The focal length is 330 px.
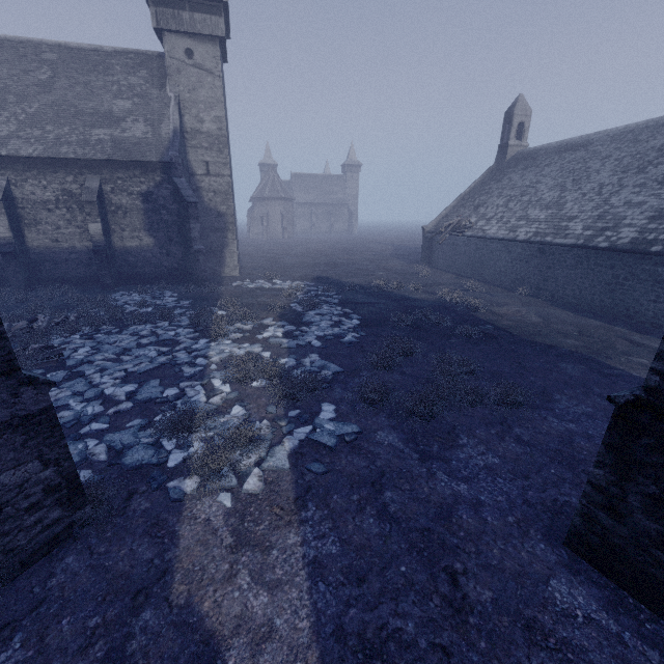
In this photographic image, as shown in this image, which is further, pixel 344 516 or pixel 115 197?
pixel 115 197

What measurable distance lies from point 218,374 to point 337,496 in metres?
5.08

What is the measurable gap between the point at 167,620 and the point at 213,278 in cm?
2129

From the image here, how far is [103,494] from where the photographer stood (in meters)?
5.14

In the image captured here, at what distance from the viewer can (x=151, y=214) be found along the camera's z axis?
763 inches

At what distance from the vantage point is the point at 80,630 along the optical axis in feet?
11.3

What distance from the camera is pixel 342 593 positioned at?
3.80 m

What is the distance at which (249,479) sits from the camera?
5316 millimetres

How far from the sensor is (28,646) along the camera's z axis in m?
3.32

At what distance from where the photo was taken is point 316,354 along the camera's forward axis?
10.4 m

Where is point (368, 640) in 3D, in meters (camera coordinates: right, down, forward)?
(0.38, 3.15, 3.38)

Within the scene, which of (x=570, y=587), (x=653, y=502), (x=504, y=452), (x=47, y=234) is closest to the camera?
(x=653, y=502)

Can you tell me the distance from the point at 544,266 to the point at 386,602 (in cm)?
1875

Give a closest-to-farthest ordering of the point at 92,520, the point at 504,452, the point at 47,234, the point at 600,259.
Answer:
1. the point at 92,520
2. the point at 504,452
3. the point at 600,259
4. the point at 47,234

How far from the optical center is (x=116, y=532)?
14.8 feet

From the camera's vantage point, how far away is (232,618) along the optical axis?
3562mm

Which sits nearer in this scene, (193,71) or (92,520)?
(92,520)

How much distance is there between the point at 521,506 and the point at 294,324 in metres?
9.80

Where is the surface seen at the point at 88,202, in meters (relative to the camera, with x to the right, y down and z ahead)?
(-12.90, -6.85, 17.61)

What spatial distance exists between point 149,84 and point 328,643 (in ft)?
85.5

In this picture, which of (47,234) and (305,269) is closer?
(47,234)

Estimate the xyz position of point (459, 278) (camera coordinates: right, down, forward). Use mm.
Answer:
(8882, -3734, 23203)

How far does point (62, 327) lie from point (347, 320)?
416 inches
